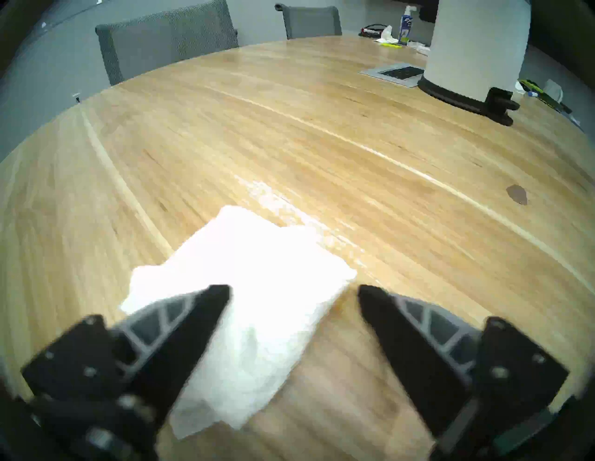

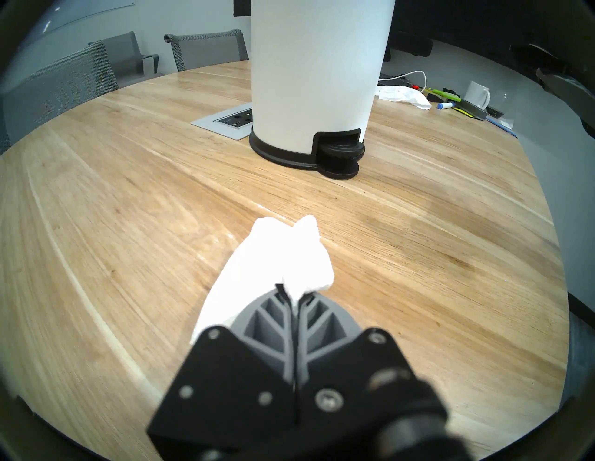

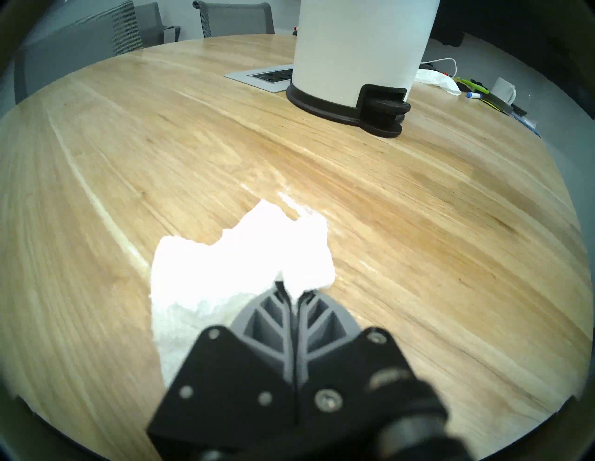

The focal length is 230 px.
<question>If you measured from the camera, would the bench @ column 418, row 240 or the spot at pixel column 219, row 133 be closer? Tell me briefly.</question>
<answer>Should be the bench @ column 418, row 240.</answer>
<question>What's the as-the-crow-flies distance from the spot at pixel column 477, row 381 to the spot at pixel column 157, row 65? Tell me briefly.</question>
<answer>Straight line: 65.0 cm.</answer>
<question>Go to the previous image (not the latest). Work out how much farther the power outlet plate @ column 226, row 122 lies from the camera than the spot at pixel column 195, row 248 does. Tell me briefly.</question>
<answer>About 19.9 cm further away.</answer>
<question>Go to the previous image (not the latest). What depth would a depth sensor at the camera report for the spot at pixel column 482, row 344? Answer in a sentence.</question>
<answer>The depth is 14.8 cm.</answer>
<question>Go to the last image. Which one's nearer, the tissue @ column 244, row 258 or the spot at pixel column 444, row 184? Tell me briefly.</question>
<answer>the tissue @ column 244, row 258</answer>
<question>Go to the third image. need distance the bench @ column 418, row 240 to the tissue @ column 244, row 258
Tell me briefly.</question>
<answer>Just about 12.2 cm.</answer>
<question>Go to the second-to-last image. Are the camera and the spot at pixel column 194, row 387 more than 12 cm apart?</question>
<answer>No</answer>
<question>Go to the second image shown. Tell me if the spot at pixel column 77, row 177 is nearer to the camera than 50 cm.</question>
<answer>Yes</answer>
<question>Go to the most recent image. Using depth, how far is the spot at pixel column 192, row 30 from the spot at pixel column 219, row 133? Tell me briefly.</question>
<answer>Roughly 217.9 cm in a straight line.</answer>
